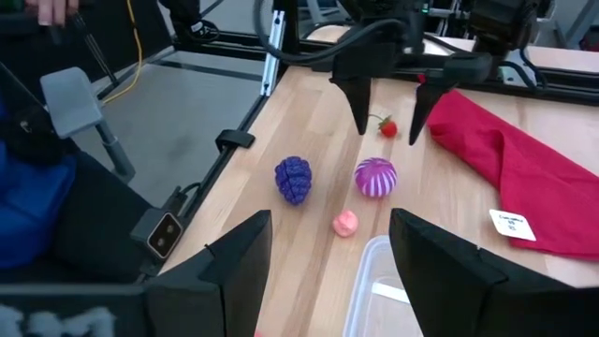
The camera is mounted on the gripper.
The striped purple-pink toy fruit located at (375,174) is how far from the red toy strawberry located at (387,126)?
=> Straight-line distance, the red toy strawberry located at (387,126) to the striped purple-pink toy fruit located at (375,174): 12.3 centimetres.
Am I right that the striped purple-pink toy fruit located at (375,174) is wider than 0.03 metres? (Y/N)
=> Y
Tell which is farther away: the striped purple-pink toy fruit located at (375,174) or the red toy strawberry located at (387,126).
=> When the striped purple-pink toy fruit located at (375,174) and the red toy strawberry located at (387,126) are compared by camera distance, the farther is the red toy strawberry.
